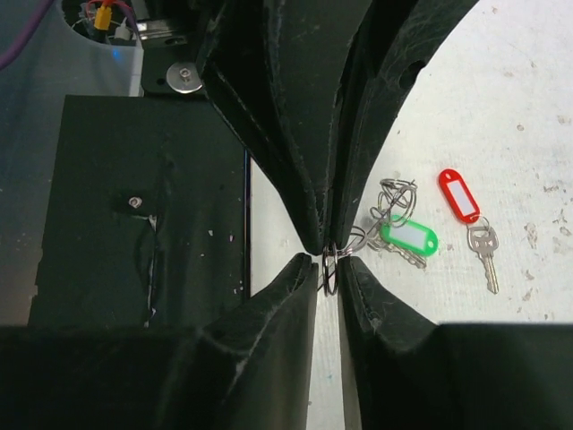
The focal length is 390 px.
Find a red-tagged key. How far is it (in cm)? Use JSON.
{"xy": [454, 187], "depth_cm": 31.8}
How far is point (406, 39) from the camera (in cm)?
9.2
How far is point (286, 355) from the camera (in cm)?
7.5
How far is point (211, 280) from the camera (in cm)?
26.7
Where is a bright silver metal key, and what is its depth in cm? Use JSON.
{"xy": [483, 237], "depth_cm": 30.9}
